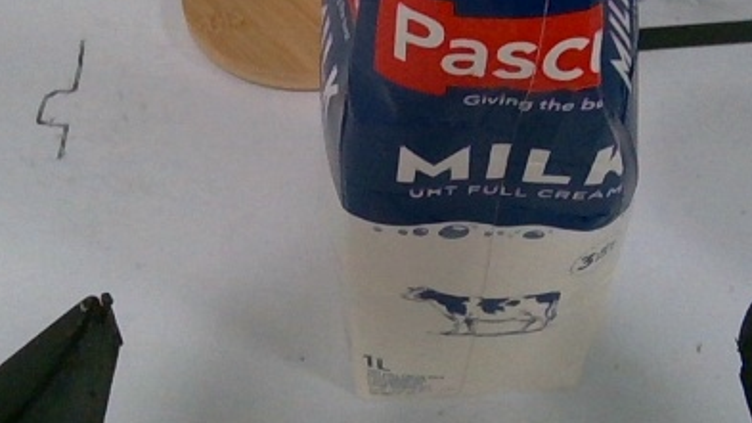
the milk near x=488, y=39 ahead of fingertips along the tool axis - 2.3 centimetres
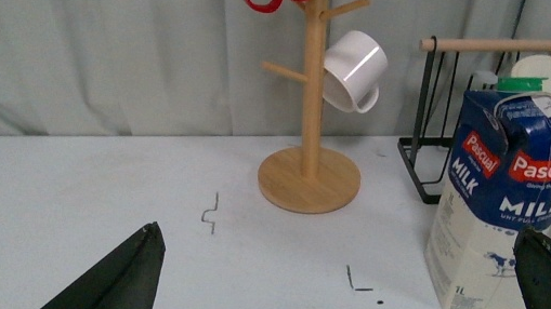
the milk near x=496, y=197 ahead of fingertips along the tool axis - 16.4 centimetres
